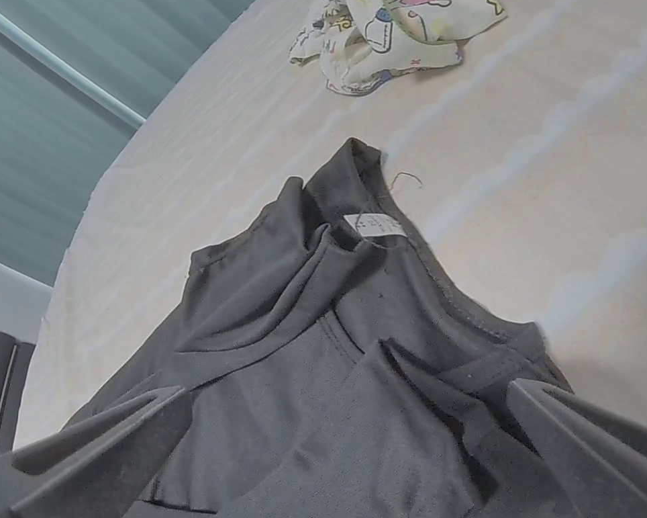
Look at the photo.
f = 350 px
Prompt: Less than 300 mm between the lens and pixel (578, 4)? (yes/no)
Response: Yes.

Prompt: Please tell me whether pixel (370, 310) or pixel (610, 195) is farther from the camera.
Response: Pixel (370, 310).

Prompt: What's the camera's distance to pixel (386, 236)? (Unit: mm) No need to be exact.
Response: 182 mm.

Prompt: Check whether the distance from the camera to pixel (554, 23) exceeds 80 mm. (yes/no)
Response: Yes.

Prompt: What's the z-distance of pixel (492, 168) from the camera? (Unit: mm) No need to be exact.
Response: 175 mm.

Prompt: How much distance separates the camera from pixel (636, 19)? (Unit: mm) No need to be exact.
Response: 133 mm.

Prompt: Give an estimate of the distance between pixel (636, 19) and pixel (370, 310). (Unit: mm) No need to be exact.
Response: 243 mm.

